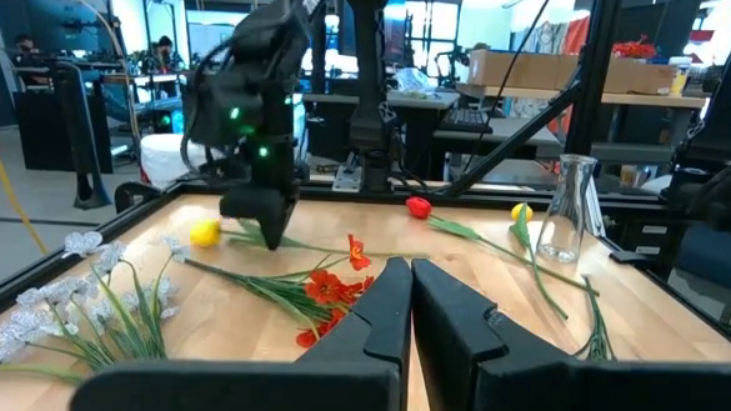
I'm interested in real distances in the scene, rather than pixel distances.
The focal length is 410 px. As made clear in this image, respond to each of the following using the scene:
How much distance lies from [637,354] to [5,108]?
6127 mm

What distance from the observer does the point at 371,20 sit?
2.064ft

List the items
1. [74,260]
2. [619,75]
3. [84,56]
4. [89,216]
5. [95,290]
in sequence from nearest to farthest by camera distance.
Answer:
[95,290], [74,260], [619,75], [89,216], [84,56]

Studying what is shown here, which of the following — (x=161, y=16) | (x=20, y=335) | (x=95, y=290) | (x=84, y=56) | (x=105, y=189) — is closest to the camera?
(x=20, y=335)

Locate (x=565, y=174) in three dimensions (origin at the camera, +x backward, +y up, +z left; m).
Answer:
(-0.550, 0.043, -0.275)

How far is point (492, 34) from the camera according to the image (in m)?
4.014

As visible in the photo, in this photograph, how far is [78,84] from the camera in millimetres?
2793

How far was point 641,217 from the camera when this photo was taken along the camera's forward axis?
73.7 cm

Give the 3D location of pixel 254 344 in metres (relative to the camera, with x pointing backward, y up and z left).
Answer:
(-0.363, -0.125, 0.100)

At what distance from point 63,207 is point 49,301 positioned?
3.096 m

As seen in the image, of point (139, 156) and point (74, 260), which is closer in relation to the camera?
point (74, 260)

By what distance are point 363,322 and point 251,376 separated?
37 mm

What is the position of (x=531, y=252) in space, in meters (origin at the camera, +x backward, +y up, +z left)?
(-0.561, -0.067, -0.234)

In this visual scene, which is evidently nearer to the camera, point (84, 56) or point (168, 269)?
point (168, 269)

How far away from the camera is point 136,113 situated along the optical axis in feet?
12.649

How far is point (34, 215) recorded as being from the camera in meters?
2.745

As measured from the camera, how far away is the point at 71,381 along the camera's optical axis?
0.311 metres

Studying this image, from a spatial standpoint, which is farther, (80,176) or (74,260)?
(80,176)

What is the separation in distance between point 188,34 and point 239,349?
5035 mm

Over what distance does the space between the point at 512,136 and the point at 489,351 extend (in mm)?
711

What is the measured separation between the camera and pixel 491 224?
67.3 cm

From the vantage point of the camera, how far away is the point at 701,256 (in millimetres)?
1322

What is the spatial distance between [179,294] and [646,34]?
11.845 ft
